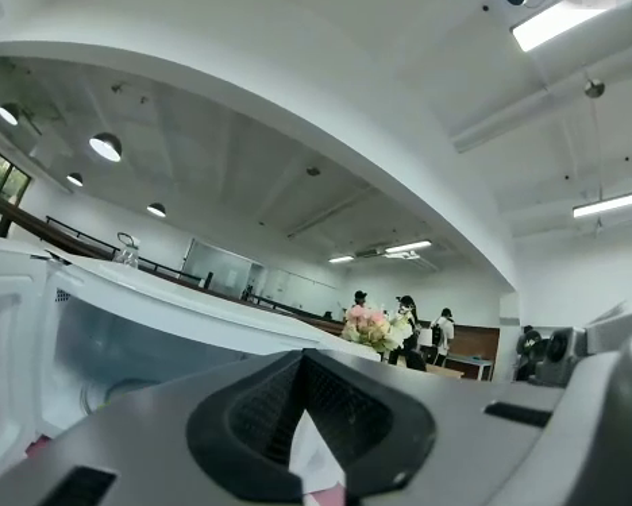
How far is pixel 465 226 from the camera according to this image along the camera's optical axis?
6.660 ft

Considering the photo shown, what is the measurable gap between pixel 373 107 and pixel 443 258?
412.6 cm

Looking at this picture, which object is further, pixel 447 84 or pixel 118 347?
pixel 447 84

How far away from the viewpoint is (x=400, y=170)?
1.56 metres

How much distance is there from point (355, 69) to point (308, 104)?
0.85m

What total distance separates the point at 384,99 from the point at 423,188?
929 mm

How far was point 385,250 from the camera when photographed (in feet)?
15.21

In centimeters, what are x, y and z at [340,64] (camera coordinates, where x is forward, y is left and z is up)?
(141.8, -26.1, 168.0)

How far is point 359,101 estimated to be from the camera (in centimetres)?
146.9

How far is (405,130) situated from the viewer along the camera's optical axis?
5.638 ft

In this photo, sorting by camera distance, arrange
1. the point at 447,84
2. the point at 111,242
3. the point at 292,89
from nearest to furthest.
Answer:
the point at 292,89, the point at 447,84, the point at 111,242

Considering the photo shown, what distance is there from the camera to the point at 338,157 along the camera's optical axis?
142.9 centimetres

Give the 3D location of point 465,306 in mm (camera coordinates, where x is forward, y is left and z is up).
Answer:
(3738, -3114, -1128)

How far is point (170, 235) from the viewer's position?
13.796ft

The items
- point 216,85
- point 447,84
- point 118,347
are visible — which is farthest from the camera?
point 447,84

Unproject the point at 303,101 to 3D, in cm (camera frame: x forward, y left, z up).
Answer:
(119.6, 7.0, 103.7)

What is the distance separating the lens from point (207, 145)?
2.96 meters

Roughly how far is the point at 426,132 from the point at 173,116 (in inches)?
139.24

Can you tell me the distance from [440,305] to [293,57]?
16.348ft

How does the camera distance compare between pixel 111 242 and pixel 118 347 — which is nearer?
pixel 118 347

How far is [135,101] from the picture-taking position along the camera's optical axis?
197.7cm

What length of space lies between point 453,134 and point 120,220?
655.8 centimetres

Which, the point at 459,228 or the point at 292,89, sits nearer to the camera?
the point at 292,89
